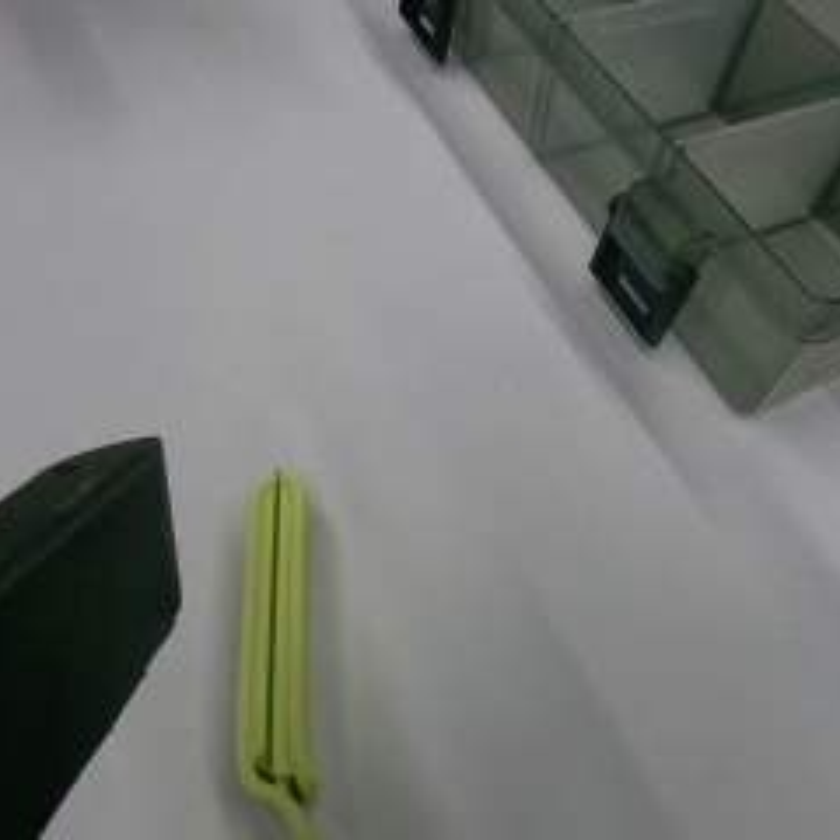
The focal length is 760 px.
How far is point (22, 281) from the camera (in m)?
0.178
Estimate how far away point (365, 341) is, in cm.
17.7
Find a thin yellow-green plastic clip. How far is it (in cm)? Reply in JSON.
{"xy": [274, 768], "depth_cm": 12.0}
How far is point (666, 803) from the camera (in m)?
0.130
